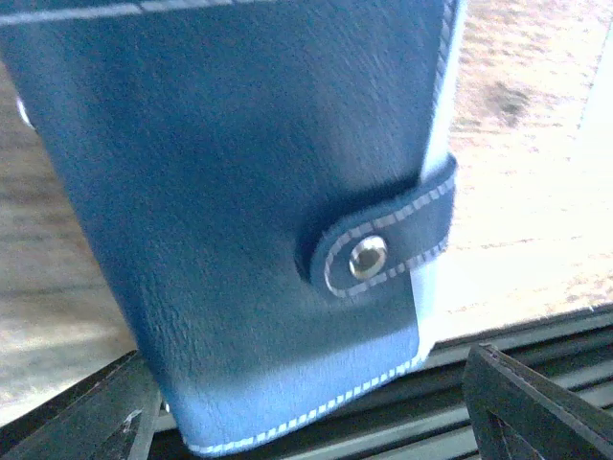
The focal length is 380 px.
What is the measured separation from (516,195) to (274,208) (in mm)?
91

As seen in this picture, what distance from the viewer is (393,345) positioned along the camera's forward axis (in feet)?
0.34

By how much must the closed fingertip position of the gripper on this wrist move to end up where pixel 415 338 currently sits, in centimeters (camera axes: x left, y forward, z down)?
(-2.9, 1.1, -0.5)

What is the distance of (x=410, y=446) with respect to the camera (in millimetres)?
172

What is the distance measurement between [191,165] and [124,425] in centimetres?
5.8

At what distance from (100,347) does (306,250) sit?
62mm

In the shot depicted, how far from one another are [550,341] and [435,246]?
0.479 feet

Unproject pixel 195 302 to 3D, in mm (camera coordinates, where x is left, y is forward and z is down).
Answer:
(23, 74, 14)

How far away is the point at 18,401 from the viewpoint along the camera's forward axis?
95mm

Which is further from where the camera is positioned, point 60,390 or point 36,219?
point 60,390

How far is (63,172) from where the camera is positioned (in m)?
0.06

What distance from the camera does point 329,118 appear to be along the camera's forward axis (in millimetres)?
66

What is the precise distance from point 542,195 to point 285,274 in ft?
0.33

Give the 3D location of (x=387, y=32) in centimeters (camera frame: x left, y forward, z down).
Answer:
(-1.3, 6.4, -3.4)

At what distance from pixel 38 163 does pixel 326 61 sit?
0.06 m

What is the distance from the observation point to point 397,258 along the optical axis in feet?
0.28

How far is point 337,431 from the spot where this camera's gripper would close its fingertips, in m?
0.07

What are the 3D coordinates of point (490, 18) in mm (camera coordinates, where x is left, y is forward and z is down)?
(-44, 91, -53)

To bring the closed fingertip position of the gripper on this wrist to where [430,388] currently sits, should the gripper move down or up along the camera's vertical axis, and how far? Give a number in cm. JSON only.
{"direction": "down", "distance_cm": 3.7}

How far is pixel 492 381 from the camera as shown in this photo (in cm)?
7.9

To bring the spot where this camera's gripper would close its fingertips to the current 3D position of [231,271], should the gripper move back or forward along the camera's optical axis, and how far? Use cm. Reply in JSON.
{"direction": "back", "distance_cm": 2.2}

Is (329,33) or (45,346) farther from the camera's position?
(45,346)

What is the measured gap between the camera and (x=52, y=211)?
78 millimetres

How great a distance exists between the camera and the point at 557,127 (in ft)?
0.38
